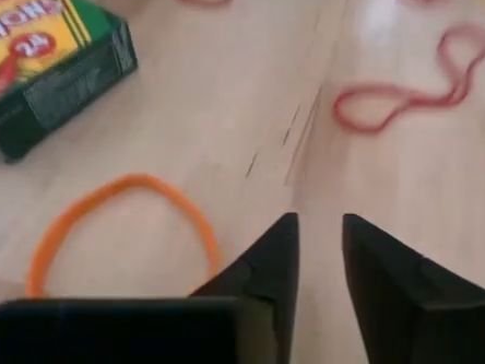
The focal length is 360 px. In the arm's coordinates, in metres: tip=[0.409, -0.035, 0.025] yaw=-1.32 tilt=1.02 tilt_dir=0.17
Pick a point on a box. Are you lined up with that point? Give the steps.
Box: at (36, 50)
Spot straight below the gripper: (306, 270)
Offset right in the image ≈ -0.109 m
Offset up in the image ≈ 0.065 m
Image right, in the arm's axes = (cos(yaw), sin(yaw)) = (cos(-1.32), sin(-1.32)) = (0.248, -0.969)
Image up, in the arm's axes = (-sin(yaw), cos(yaw)) = (0.969, 0.248)
Move = offset right × image right + offset up × image up = -0.109 × (0.248, -0.969) + 0.065 × (0.969, 0.248) = (0.036, 0.122) m
Goal = tip + move = (0.409, -0.035) + (0.036, 0.122) = (0.445, 0.087) m
Distance to move = √(0.036² + 0.122²) = 0.127 m
Lined up (within 0.02 m)? 0.127 ≥ 0.02, so no
